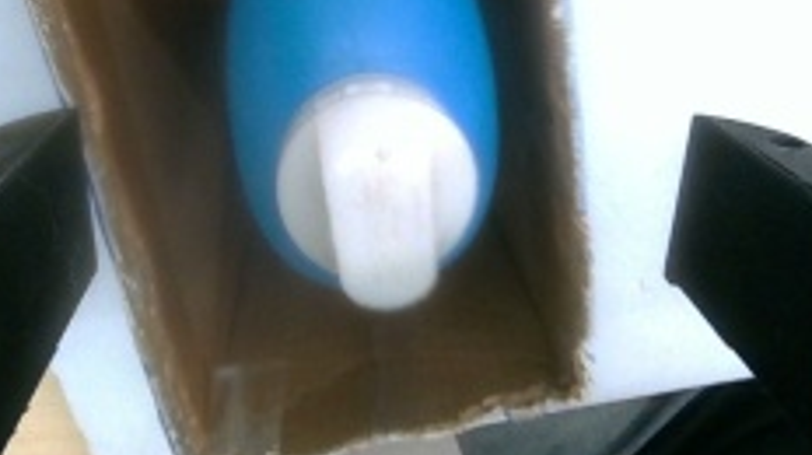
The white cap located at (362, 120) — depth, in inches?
4.6 inches
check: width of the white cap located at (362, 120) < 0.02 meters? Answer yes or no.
no
